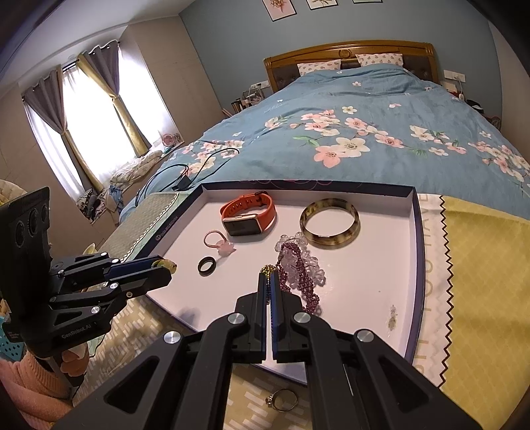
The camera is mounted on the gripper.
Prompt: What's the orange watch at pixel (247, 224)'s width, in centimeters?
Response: 6.2 cm

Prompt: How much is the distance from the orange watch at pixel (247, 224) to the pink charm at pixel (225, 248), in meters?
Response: 0.036 m

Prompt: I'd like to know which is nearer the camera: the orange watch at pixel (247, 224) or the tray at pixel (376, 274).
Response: the tray

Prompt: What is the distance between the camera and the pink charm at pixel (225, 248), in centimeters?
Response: 22.1 cm

